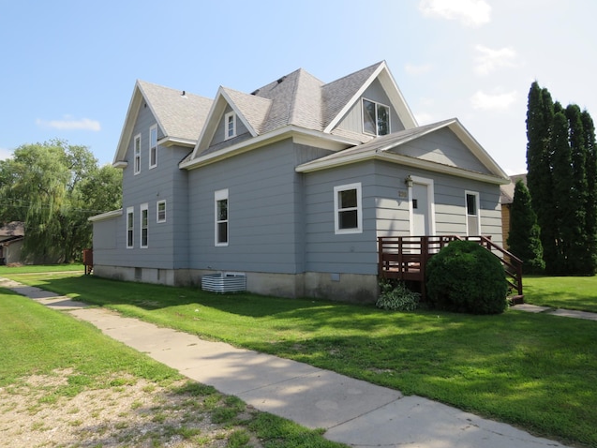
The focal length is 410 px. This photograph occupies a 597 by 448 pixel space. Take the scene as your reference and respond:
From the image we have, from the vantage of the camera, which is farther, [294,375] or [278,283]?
[278,283]

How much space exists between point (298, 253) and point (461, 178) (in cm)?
600

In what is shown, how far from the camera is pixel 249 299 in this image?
1150 centimetres

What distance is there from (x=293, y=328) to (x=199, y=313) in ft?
9.88

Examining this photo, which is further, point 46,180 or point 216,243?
point 46,180

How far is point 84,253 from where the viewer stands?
24.3 meters

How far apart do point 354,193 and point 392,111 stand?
591 centimetres

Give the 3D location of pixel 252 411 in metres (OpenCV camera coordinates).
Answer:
(-0.43, 1.75, 3.77)

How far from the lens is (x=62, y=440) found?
134 inches

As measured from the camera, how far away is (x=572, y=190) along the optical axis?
18439 millimetres

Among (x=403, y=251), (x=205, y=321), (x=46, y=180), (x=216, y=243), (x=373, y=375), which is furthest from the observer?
(x=46, y=180)

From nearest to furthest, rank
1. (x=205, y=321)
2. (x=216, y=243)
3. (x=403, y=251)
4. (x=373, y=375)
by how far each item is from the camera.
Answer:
(x=373, y=375), (x=205, y=321), (x=403, y=251), (x=216, y=243)

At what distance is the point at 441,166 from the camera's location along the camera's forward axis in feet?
38.6

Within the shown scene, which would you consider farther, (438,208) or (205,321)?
(438,208)

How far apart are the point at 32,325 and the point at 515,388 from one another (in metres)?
8.69

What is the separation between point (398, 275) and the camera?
976 centimetres

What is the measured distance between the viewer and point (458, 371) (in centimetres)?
476

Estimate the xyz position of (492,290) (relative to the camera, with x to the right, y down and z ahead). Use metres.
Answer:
(4.01, 1.37, 8.39)

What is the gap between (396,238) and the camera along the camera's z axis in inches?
397

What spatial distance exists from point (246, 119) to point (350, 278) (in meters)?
6.14

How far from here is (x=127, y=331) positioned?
7855mm

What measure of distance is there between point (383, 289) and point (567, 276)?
499 inches

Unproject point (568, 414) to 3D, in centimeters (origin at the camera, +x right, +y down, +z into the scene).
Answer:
(232, 164, 348)
